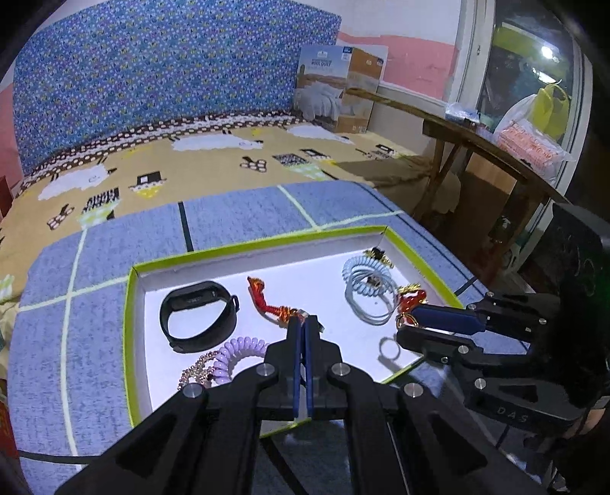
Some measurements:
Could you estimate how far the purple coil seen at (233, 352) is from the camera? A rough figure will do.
143 millimeters, roughly.
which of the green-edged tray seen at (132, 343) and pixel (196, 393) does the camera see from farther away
The green-edged tray seen at (132, 343).
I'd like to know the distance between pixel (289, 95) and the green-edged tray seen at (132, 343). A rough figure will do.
Straight line: 1545 millimeters.
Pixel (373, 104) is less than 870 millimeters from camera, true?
Nope.
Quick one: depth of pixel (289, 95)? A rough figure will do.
I'd say 1206 millimeters.
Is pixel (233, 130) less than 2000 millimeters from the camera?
Yep.
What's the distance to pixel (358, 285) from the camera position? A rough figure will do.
Roughly 226 millimeters from the viewpoint.
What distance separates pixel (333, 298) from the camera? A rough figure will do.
Around 218 millimeters.
